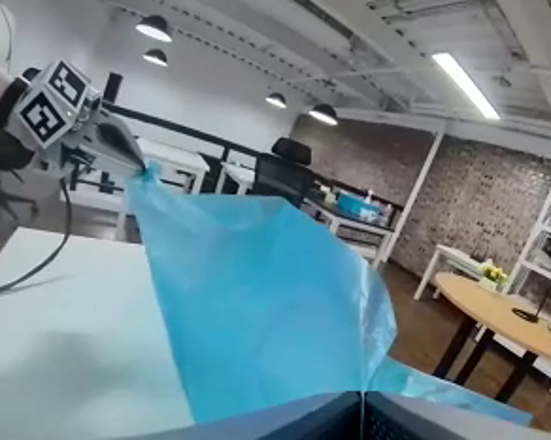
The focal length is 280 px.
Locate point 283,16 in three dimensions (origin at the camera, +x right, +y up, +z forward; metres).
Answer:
(-0.028, 2.418, 3.105)

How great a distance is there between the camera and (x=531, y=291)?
2377 millimetres

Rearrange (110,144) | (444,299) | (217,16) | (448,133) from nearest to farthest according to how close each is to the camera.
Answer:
(110,144) → (444,299) → (448,133) → (217,16)

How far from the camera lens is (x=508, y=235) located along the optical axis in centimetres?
277.9

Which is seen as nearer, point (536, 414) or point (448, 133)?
point (536, 414)

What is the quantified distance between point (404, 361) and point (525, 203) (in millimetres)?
2680

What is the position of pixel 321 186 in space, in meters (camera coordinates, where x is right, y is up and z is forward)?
(0.516, 0.394, 3.250)

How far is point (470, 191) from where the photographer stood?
3.38 m

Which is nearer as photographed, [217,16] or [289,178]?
[289,178]

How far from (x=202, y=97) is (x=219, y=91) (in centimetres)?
39.0

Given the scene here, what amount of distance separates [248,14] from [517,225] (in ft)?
15.73

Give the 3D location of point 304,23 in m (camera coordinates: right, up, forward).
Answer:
(0.224, 2.359, 3.126)

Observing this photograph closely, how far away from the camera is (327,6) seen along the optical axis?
2607 mm

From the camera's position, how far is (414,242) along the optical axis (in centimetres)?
409.5

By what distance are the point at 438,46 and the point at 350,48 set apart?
116.8cm

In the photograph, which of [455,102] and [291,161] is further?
[455,102]

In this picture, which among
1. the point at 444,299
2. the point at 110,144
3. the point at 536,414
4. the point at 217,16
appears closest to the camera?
the point at 110,144

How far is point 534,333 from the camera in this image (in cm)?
94.6

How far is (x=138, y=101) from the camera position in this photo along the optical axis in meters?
6.02

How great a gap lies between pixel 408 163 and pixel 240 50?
4179mm

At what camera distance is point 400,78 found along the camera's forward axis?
406.0cm

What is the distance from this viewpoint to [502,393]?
3.513 ft

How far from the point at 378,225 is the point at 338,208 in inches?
17.19
